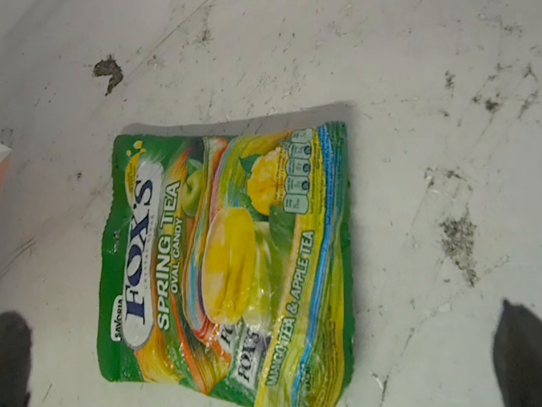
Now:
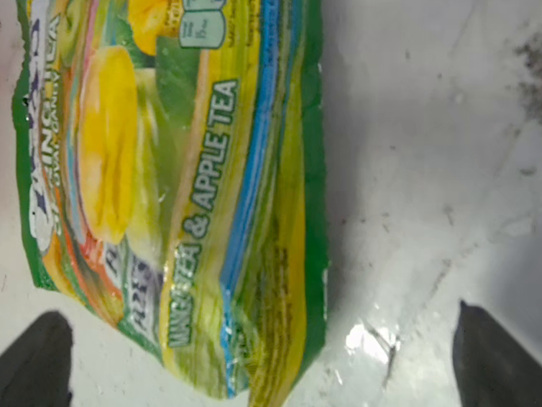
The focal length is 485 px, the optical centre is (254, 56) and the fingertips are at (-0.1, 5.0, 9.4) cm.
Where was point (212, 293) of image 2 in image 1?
[299, 347]
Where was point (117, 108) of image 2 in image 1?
[240, 243]
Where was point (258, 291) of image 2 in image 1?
[324, 345]
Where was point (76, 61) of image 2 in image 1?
[200, 213]
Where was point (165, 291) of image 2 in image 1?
[271, 347]
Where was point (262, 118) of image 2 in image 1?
[324, 251]
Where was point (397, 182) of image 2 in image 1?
[386, 288]
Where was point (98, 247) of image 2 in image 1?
[214, 329]
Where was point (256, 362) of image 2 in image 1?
[316, 391]
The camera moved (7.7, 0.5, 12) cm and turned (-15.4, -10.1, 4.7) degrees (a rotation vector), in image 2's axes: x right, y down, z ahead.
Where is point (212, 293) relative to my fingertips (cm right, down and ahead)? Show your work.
In image 1: (299, 347)
Lens distortion: small
Corrected for the turn = (299, 347) rotated by (15.4, 10.1, -4.7) degrees = (395, 190)
Disparity in x = 395 - 212 = 183 px
Pixels from centre = 395 - 254 = 141 px
Depth = (focal length × move right - pixels from centre × move ahead) / disparity = (485 × 7.7 - 141 × 12) / 183 = (3734.5 - 1692) / 183 = 2042.5 / 183 = 11.2 cm
Right of the camera ≈ -1.0 cm
Down from the camera ≈ 5.1 cm
Offset = (right, down, depth) - fingertips = (-1.0, 5.1, 11.2) - (-0.1, 5.0, 9.4) = (-0.9, 0.1, 1.8) cm
If I closed now, would that point be between the fingertips? maybe
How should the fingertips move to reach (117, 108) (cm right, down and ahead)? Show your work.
In image 1: (240, 243)
Lens distortion: small
Corrected for the turn = (240, 243) rotated by (15.4, 10.1, -4.7) degrees = (334, 103)
Disparity in x = 334 - 117 = 217 px
Pixels from centre = 334 - 254 = 80 px
Depth = (focal length × move right - pixels from centre × move ahead) / disparity = (485 × 7.7 - 80 × 12) / 217 = (3734.5 - 960) / 217 = 2774.5 / 217 = 12.8 cm
Right of the camera = (x - centre x) × depth / focal length = (117 - 254) × 12.8 / 485 = -3.6 cm
Down from the camera = (y - centre y) × depth / focal length = (108 - 56) × 12.8 / 485 = 1.4 cm
Offset = (right, down, depth) - fingertips = (-3.6, 1.4, 12.8) - (-0.1, 5.0, 9.4) = (-3.5, -3.6, 3.4) cm
If I closed now, would that point be between the fingertips? no
